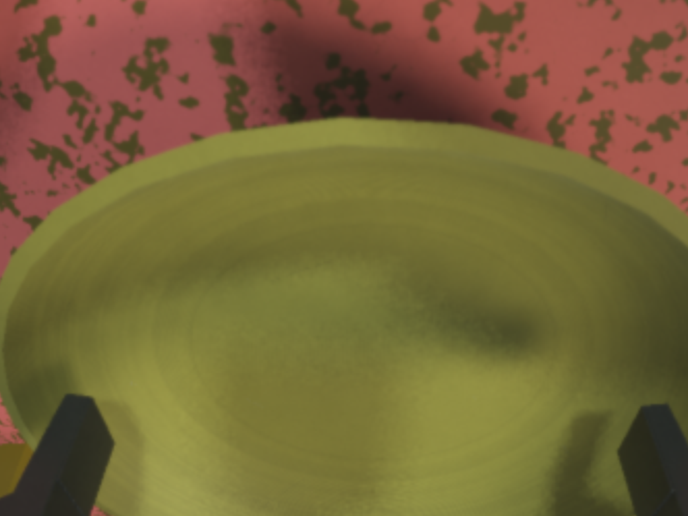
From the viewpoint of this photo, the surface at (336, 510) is 0.150 meters away.
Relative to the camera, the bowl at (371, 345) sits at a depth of 0.115 meters.
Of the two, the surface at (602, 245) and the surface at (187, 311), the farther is the surface at (187, 311).
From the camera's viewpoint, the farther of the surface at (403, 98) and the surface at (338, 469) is the surface at (338, 469).
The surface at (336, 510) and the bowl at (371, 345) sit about 0.063 meters from each other.
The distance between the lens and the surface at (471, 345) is 0.114 meters.
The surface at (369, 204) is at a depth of 0.090 meters.
